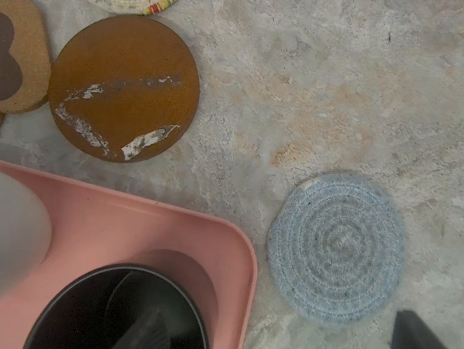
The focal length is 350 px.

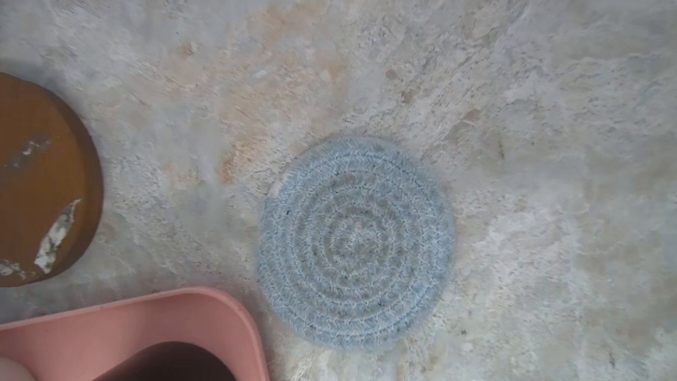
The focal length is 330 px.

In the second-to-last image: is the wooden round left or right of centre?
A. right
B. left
B
